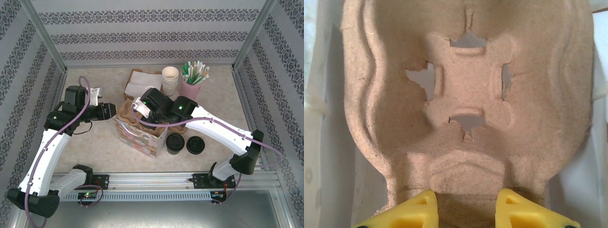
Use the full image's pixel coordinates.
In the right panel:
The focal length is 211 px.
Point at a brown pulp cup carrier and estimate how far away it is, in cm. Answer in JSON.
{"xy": [466, 99], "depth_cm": 12.9}
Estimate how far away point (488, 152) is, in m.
0.092
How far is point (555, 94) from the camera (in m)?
0.089
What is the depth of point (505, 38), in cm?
12.0
